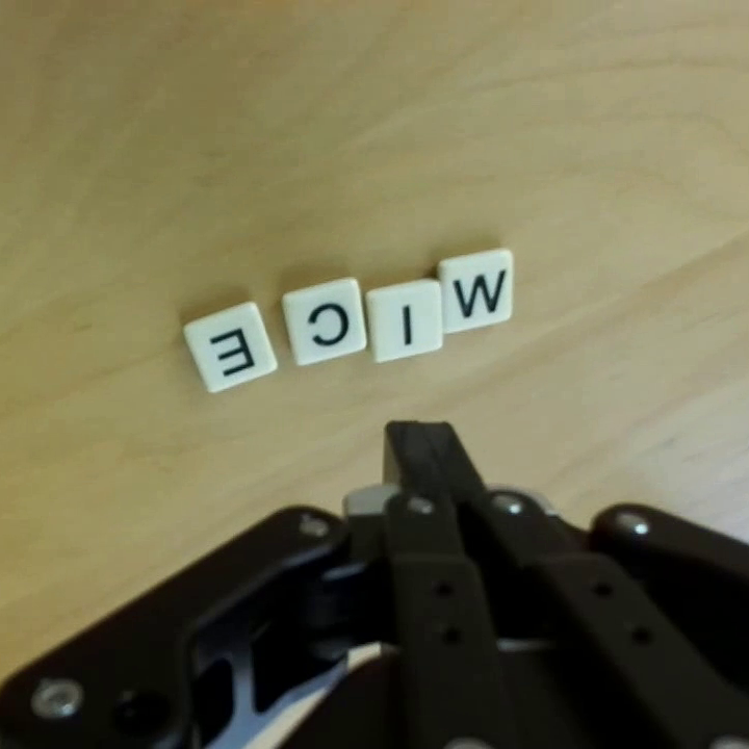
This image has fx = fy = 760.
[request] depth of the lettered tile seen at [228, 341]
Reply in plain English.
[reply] It's roughly 18.2 cm from the lens.
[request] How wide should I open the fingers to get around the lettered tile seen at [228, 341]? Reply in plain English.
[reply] Somewhere near 1.8 cm.
